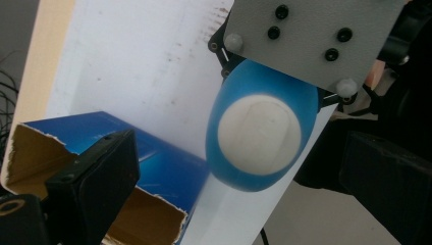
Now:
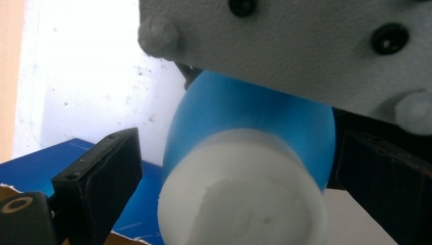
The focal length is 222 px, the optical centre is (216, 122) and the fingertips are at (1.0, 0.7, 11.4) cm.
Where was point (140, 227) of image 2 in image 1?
[158, 187]
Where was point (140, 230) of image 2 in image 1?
[158, 189]
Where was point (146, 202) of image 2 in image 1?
[163, 170]
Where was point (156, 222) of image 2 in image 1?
[171, 186]
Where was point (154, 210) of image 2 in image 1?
[170, 178]
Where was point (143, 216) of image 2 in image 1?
[160, 180]
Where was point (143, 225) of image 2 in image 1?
[160, 186]
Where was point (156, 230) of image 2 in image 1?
[171, 192]
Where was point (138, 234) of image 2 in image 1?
[156, 192]
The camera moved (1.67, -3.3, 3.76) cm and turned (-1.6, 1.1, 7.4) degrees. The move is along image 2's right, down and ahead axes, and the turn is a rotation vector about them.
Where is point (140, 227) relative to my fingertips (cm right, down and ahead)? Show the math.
Match in image 1: (158, 187)
Lens distortion: small
Without the rotation = (158, 187) rotated by (1.6, -1.1, -7.4) degrees = (162, 188)
Parallax in y = 188 - 227 = -39 px
Pixels from centre = 188 - 122 = 66 px
Depth = (focal length * move down - pixels from centre * move ahead) / parallax = (222 * (-3.3) - 66 * 3.76) / (-39) = (-732.6 - 248.16) / (-39) = -980.76 / (-39) = 25.1 cm
Right of the camera = (x - centre x) * depth / focal length = (140 - 216) * 25.1 / 222 = -8.6 cm
Down from the camera = (y - centre y) * depth / focal length = (227 - 122) * 25.1 / 222 = 11.9 cm
From the fingertips = (right, down, depth) - fingertips = (-8.6, 11.9, 25.1) - (1.0, 0.7, 11.4) = (-9.6, 11.2, 13.7) cm
Between the fingers? no
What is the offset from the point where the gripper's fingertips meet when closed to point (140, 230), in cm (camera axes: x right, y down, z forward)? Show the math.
Match in image 1: (158, 189)
Lens distortion: small
Without the rotation = (158, 189) rotated by (1.6, -1.1, -7.4) degrees = (163, 190)
Parallax in y = 190 - 230 = -40 px
Pixels from centre = 190 - 122 = 68 px
Depth = (focal length * move down - pixels from centre * move ahead) / parallax = (222 * (-3.3) - 68 * 3.76) / (-40) = (-732.6 - 255.68) / (-40) = -988.28 / (-40) = 24.7 cm
Right of the camera ≈ -8.6 cm
Down from the camera ≈ 12.1 cm
From the fingertips = (right, down, depth) - fingertips = (-8.6, 12.1, 24.7) - (1.0, 0.7, 11.4) = (-9.6, 11.4, 13.3) cm
Between the fingers? no
